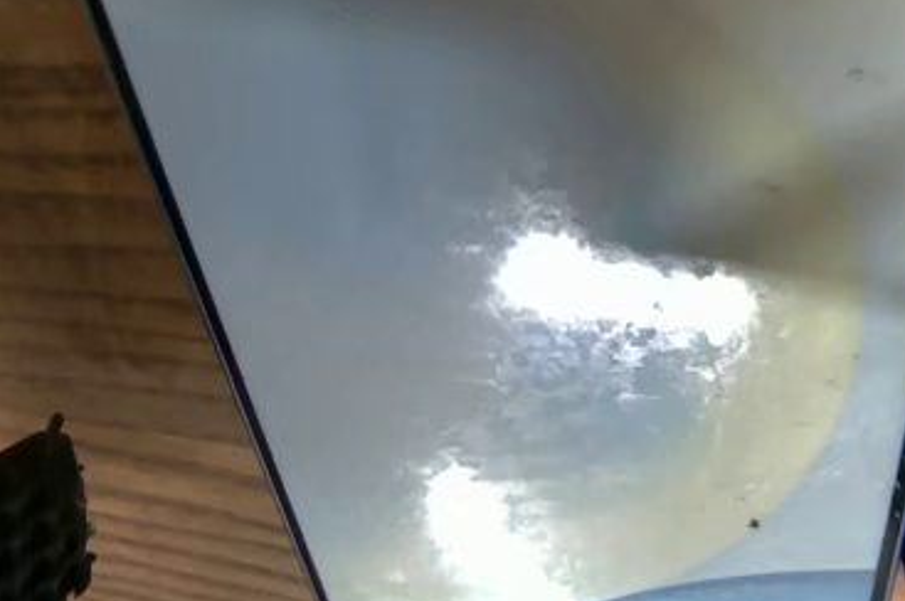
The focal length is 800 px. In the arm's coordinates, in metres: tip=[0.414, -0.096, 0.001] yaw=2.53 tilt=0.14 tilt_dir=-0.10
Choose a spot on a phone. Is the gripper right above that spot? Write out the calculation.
Phone: pixel (558, 8)
Where the gripper would land: (469, 435)
Gap right in the picture ≈ 0.008 m
Gap up in the picture ≈ 0.055 m
Picture right, in the arm's axes = (cos(yaw), sin(yaw)) = (cos(2.53), sin(2.53)) = (-0.819, 0.574)
Picture up, in the arm's axes = (-sin(yaw), cos(yaw)) = (-0.574, -0.819)
Move = gap right × picture right + gap up × picture up = 0.008 × (-0.819, 0.574) + 0.055 × (-0.574, -0.819) = (-0.038, -0.040) m
Goal = tip + move = (0.414, -0.096) + (-0.038, -0.040) = (0.376, -0.136) m
Length of the move = √((-0.038)² + (-0.040)²) = 0.055 m
Lined up (within 0.02 m)? 0.055 ≥ 0.02, so no
